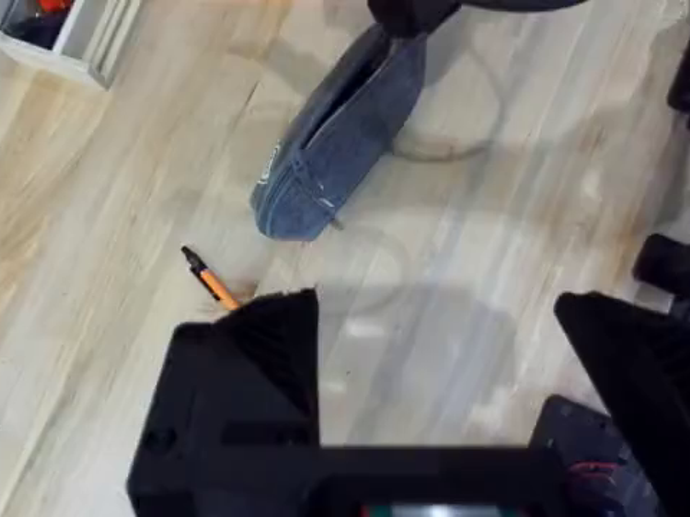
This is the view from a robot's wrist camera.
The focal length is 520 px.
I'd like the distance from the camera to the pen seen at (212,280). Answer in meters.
In camera coordinates, the pen seen at (212,280) has a depth of 0.500m.
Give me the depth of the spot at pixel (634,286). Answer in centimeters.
Seen from the camera, the spot at pixel (634,286) lies at a depth of 49.7cm.
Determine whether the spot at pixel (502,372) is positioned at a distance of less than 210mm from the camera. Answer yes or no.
no
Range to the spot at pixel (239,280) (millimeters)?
The z-distance from the camera to the spot at pixel (239,280) is 509mm.
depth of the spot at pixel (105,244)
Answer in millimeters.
The camera sees the spot at pixel (105,244) at a depth of 518mm.
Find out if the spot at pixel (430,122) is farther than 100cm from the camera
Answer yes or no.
no
